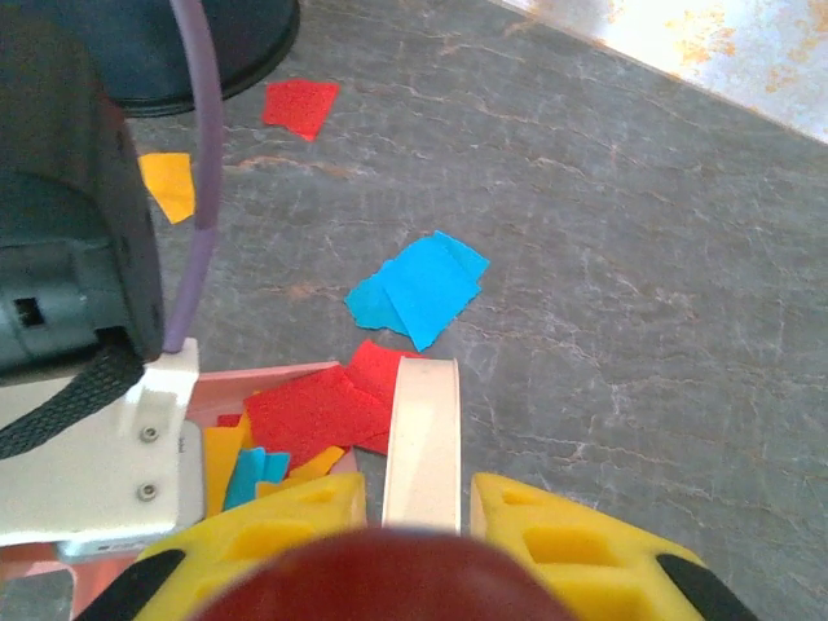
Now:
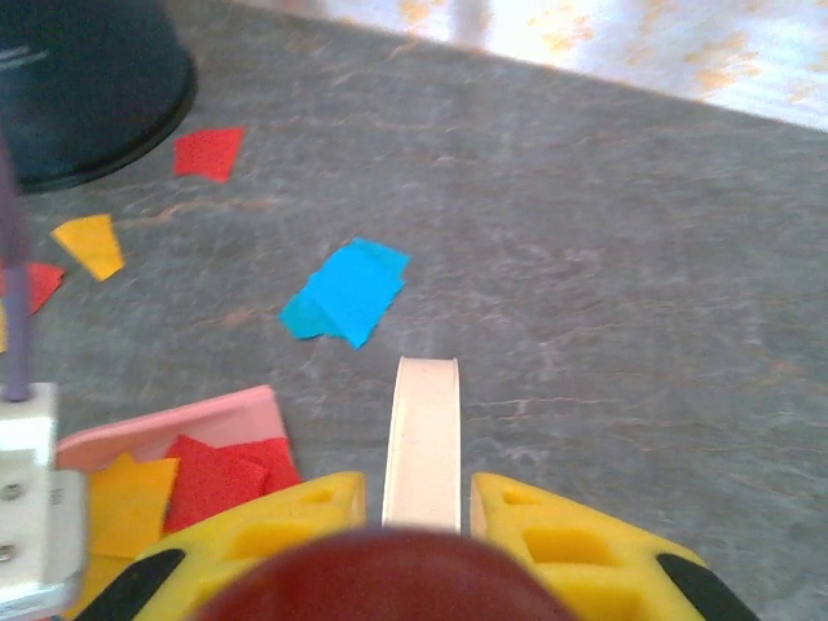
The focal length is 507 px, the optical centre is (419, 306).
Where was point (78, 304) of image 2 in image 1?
hidden
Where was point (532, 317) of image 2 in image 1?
[607, 355]
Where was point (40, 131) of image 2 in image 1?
[137, 55]
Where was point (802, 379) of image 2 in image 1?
out of view
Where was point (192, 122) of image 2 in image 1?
[287, 68]
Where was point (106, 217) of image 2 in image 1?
[186, 157]
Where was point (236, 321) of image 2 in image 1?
[300, 295]
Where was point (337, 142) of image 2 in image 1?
[434, 120]
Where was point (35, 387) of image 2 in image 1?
moved
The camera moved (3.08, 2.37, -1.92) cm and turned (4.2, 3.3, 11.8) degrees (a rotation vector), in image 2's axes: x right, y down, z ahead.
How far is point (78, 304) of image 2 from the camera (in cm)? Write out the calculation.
In image 1: hidden, so can't triangulate
Depth by eye: about 34.1 cm
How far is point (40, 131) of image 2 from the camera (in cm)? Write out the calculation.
In image 1: (137, 55)
Lens distortion: small
Corrected for the turn = (137, 55) rotated by (-4.2, -3.3, -11.8) degrees = (64, 157)
Shift in y = 157 - 131 = 26 px
Pixels from centre = 157 - 306 = -149 px
Depth = (focal length * move down - pixels from centre * move ahead) / shift = (507 * 2.37 - (-149) * (-1.92)) / 26 = (1201.59 - 286.08) / 26 = 915.51 / 26 = 35.2 cm
